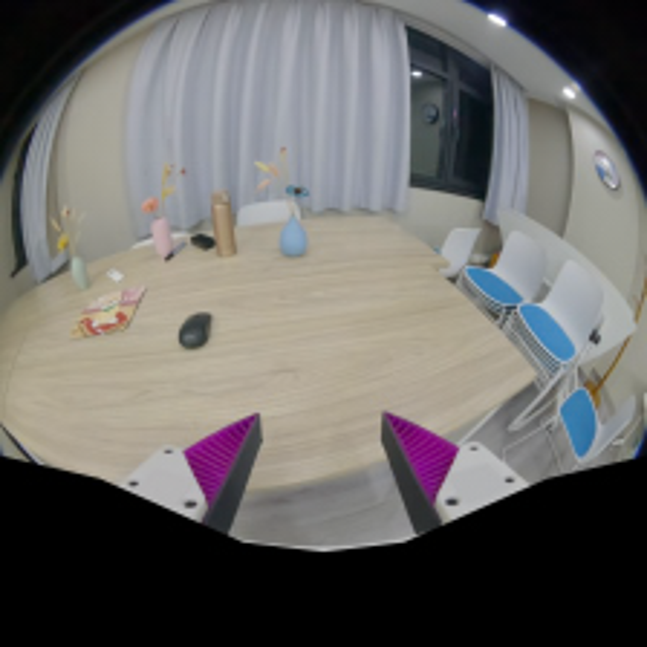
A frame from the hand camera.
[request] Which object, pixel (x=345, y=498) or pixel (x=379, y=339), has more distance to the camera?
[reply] Pixel (x=345, y=498)
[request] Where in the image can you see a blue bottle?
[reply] (x=293, y=238)
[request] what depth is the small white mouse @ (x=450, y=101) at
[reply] There isn't a small white mouse in this view.
